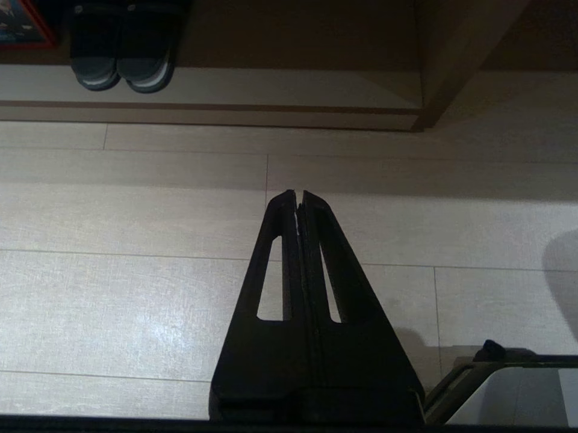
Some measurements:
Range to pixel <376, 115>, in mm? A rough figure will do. 685
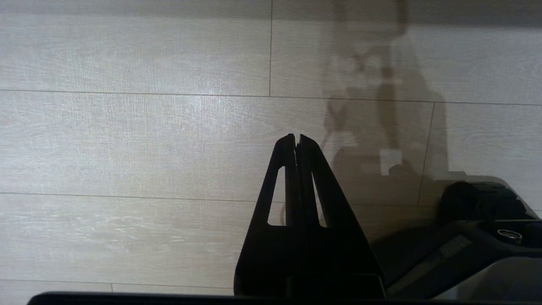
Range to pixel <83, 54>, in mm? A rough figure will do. 470
